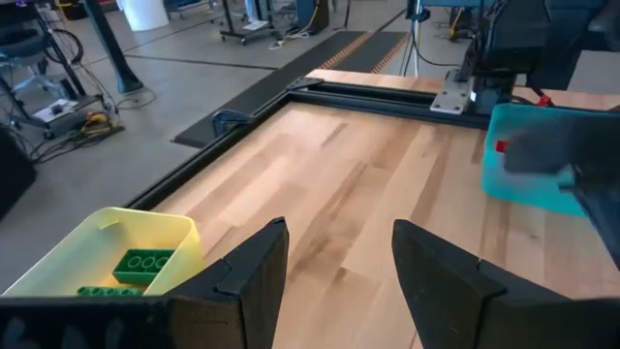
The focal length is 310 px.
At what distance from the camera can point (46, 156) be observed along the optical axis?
2.399m

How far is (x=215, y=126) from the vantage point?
56.9cm

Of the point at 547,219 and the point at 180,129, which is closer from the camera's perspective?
the point at 547,219

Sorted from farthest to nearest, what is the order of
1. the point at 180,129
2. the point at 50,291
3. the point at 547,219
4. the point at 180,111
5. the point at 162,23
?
1. the point at 162,23
2. the point at 180,111
3. the point at 180,129
4. the point at 547,219
5. the point at 50,291

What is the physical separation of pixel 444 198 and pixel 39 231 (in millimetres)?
2178

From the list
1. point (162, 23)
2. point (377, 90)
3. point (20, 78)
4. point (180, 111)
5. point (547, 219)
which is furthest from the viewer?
point (162, 23)

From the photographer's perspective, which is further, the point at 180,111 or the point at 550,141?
the point at 180,111

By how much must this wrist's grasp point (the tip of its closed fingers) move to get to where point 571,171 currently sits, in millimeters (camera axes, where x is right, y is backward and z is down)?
(128, -56, -22)

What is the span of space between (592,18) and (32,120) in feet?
11.578

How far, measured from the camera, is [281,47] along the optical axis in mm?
3918

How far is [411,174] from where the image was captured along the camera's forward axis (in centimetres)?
42.1

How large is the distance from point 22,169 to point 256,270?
9.144 feet

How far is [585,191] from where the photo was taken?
17.5cm

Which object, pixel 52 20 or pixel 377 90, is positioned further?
pixel 52 20

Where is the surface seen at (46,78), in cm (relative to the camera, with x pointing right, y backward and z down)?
(-259.1, -301.2, -96.3)

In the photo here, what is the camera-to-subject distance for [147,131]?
8.407ft

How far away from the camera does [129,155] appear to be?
2.284 meters

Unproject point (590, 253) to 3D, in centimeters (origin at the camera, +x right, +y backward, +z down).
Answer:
(26.6, -29.7, 7.3)

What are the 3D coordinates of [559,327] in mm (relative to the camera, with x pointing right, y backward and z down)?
(34, -43, 21)

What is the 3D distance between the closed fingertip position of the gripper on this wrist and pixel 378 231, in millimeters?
252

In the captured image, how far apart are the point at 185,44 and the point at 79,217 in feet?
11.784

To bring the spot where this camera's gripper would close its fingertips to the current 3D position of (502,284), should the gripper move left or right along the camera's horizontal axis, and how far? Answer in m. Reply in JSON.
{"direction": "right", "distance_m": 0.028}

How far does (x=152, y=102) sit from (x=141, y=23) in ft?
10.341

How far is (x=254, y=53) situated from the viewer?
150.86 inches

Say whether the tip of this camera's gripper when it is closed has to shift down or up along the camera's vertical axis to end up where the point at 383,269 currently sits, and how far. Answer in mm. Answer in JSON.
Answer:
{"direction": "down", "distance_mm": 72}

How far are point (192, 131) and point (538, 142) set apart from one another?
8.378 feet

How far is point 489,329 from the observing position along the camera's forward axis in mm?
57
